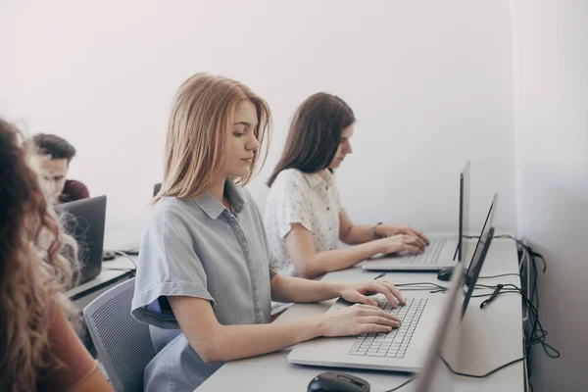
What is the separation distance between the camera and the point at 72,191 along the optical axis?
2766mm

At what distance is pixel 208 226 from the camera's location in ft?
4.54

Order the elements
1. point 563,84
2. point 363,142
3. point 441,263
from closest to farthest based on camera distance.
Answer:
1. point 441,263
2. point 563,84
3. point 363,142

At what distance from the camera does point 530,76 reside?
7.47 feet

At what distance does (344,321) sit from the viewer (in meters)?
1.25

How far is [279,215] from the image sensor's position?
6.62ft

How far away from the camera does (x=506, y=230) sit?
242 cm

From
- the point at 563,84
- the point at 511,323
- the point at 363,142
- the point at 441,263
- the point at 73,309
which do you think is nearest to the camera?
the point at 73,309

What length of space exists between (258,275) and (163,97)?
5.60 feet

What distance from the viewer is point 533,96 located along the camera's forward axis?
227 centimetres

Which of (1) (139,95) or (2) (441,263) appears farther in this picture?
(1) (139,95)

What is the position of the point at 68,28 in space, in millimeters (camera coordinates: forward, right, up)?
(3012, -1166, 863)

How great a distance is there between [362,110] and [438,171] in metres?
0.43

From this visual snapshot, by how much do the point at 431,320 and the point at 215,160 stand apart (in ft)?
2.00

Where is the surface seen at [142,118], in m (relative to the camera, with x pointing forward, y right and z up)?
(2.97, -0.77, 0.40)

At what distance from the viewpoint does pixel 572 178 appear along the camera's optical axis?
2201mm

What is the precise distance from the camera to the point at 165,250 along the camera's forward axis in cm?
125

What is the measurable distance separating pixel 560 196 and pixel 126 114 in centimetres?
206

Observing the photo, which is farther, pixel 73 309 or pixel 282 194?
pixel 282 194

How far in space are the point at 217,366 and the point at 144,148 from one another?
6.12 ft

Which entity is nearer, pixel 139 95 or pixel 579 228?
pixel 579 228

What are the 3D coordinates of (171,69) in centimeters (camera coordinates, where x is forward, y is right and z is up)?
(289, -61, 63)

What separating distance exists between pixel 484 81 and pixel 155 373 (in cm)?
176
